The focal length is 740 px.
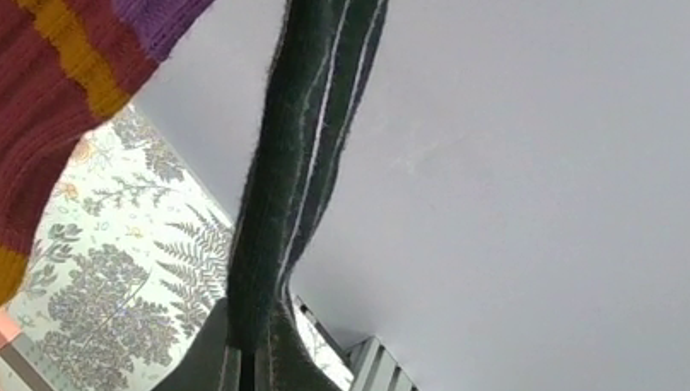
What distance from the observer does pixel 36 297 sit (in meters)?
0.480

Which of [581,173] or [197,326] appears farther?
[581,173]

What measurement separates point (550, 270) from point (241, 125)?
33.7cm

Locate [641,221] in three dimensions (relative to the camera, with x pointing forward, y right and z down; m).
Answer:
(0.698, 0.267, 0.024)

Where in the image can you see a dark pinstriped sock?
(313,75)

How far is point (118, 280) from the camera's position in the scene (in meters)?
0.549

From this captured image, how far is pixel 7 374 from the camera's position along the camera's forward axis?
359 mm

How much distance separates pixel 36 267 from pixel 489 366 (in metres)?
0.491

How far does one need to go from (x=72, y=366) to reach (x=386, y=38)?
0.398 meters

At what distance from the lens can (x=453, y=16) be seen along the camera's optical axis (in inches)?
26.17

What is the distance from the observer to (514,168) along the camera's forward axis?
70.4cm

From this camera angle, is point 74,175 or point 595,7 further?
point 595,7

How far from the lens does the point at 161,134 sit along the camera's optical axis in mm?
703

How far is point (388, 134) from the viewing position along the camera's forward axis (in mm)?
718

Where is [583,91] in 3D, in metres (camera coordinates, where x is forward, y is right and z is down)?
(0.665, 0.204, -0.090)

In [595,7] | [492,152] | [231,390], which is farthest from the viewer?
[492,152]

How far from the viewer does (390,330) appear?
80.2 cm

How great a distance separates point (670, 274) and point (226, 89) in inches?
17.97
